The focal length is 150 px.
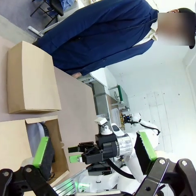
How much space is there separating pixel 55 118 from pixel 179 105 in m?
3.405

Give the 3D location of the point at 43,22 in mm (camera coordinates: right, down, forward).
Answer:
(-849, -1226, 2055)

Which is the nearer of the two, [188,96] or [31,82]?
[31,82]

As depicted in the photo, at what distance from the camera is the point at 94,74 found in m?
1.482

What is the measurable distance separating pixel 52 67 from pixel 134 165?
0.495 m

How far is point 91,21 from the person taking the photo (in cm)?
62.3

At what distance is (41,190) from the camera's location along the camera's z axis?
0.236 ft

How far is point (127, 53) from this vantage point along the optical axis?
80.0 cm

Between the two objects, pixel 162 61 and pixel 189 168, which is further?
pixel 162 61

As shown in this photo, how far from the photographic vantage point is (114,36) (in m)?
0.702

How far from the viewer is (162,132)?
127.58 inches

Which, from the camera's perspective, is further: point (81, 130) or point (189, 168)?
point (81, 130)

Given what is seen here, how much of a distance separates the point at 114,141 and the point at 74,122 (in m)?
0.422

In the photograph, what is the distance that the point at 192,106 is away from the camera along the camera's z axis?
121.99 inches

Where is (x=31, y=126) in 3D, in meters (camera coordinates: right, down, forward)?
(-0.219, 0.096, 0.451)

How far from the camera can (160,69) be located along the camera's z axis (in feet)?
11.383

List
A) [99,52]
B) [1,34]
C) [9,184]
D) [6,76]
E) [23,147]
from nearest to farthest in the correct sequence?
1. [9,184]
2. [23,147]
3. [6,76]
4. [99,52]
5. [1,34]

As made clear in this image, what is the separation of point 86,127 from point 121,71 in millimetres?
2971

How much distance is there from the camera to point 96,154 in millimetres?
462

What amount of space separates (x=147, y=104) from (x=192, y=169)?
3.554m

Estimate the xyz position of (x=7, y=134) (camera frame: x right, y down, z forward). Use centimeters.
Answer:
(-22.8, 9.2, 31.9)

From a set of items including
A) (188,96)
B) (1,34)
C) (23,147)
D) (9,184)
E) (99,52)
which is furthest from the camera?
(188,96)

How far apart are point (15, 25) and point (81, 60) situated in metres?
1.261
